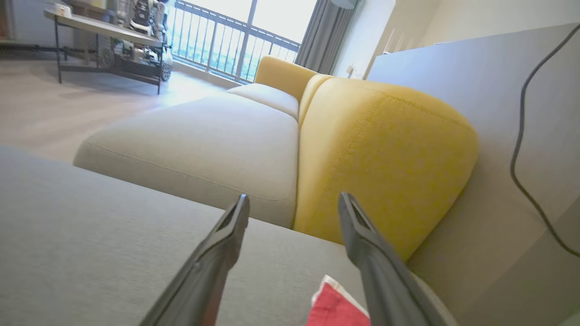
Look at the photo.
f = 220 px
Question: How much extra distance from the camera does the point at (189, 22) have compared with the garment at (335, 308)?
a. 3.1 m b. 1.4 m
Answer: a. 3.1 m

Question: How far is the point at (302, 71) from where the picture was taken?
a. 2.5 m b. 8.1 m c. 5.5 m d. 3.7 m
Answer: a. 2.5 m

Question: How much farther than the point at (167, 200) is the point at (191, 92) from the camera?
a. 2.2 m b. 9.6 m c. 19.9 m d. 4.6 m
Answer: a. 2.2 m

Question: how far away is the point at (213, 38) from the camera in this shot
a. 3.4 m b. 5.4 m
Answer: a. 3.4 m

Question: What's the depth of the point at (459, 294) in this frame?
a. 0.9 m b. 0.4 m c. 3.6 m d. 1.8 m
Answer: b. 0.4 m

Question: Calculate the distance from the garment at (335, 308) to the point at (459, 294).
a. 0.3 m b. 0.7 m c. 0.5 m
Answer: a. 0.3 m

